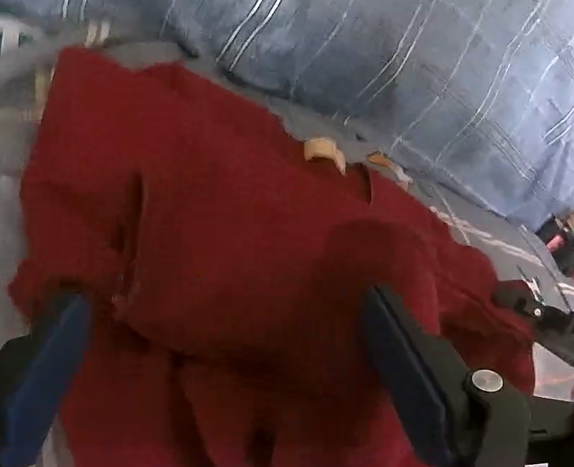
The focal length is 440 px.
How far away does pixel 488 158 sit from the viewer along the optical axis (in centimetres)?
62.3

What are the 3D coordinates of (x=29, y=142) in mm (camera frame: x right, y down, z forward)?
(-153, -51, 230)

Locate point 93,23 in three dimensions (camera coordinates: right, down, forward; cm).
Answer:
(-16.0, -17.4, 31.9)

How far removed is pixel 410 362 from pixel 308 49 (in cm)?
40.8

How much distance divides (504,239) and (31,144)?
635 millimetres

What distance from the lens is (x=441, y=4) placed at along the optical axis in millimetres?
448

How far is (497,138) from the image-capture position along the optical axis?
60.3 cm

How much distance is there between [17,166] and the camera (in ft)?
0.732

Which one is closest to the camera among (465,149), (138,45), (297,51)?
(138,45)

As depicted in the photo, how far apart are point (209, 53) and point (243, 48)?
0.035m

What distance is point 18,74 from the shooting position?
24.0 cm

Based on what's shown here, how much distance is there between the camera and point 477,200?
0.660 metres

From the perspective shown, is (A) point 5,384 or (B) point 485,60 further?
(B) point 485,60

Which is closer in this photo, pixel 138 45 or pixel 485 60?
pixel 138 45

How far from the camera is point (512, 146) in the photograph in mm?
621

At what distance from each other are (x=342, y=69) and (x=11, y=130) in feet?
1.170

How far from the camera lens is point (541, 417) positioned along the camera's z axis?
0.076 m

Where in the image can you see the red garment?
[241, 259]
